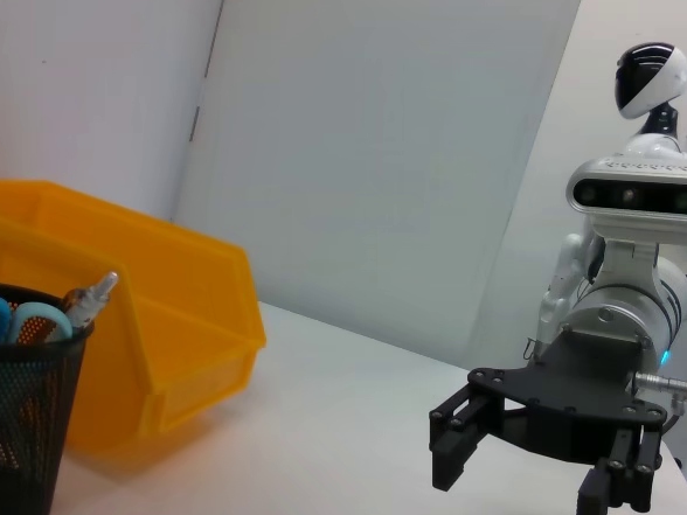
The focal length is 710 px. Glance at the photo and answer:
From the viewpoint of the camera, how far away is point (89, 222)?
542 millimetres

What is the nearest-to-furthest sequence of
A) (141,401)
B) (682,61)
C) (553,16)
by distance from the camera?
(141,401) → (553,16) → (682,61)

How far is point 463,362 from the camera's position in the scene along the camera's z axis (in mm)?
841

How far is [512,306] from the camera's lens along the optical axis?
2.59 m

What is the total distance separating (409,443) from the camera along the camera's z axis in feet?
1.84

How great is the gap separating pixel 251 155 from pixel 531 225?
6.121 ft

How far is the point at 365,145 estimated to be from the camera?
0.84 metres

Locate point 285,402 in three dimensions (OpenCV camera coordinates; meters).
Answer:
(-0.047, 0.117, 0.575)

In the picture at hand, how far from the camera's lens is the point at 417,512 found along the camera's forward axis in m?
0.46

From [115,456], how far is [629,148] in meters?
1.79

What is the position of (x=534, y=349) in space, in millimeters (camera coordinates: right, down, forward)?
(655, 317, 2442)

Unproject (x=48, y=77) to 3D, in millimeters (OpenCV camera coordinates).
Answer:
(-235, -144, 577)

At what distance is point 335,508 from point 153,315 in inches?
7.77

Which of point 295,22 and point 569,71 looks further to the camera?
point 569,71

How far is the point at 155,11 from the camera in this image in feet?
2.33

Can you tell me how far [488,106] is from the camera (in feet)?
2.64

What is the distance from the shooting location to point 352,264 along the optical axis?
85.6 cm

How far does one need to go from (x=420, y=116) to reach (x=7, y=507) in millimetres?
624

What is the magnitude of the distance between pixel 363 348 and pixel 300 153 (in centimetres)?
25.0

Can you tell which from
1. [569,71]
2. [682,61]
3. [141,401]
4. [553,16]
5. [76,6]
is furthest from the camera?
[569,71]

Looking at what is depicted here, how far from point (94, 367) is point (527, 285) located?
2.32 m

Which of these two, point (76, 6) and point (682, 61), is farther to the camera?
point (682, 61)
